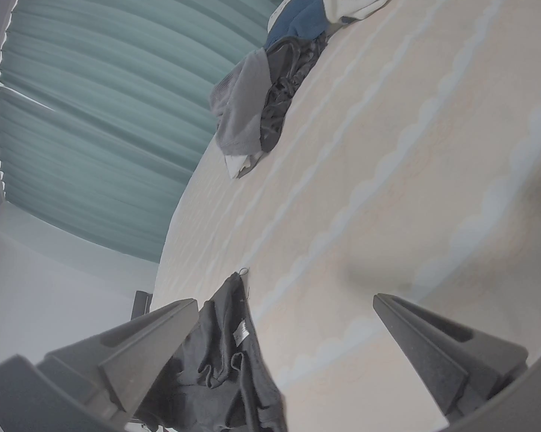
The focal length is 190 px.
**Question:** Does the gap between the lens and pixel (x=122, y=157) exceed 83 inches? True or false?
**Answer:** False.

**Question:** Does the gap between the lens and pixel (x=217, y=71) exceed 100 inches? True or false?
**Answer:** False.

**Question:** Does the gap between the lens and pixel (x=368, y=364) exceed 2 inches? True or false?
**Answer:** True.

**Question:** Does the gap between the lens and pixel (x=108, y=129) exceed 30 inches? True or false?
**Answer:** True.

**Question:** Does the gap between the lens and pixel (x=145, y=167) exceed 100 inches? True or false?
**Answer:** False.

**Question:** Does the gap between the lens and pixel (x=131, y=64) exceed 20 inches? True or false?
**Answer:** True.

